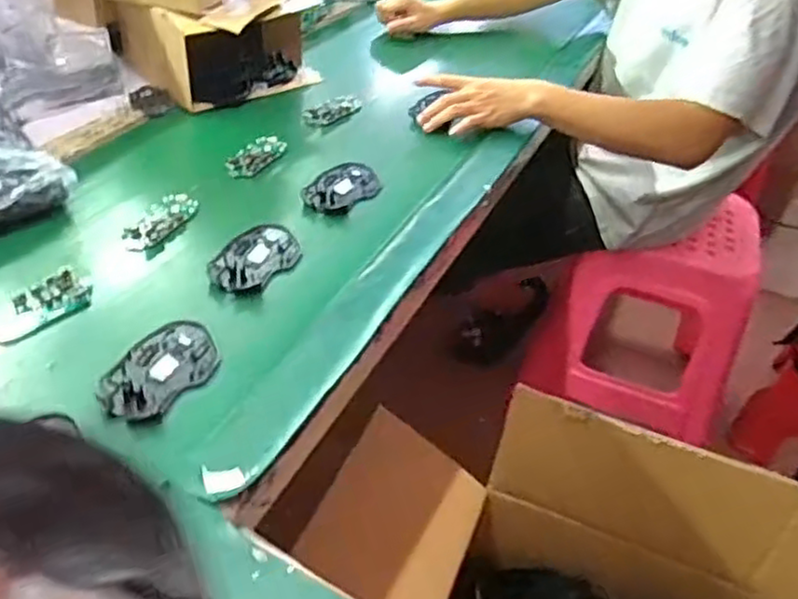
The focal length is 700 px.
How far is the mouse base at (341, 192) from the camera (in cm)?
83.8
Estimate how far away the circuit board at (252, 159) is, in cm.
89.1
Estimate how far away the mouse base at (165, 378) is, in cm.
59.3
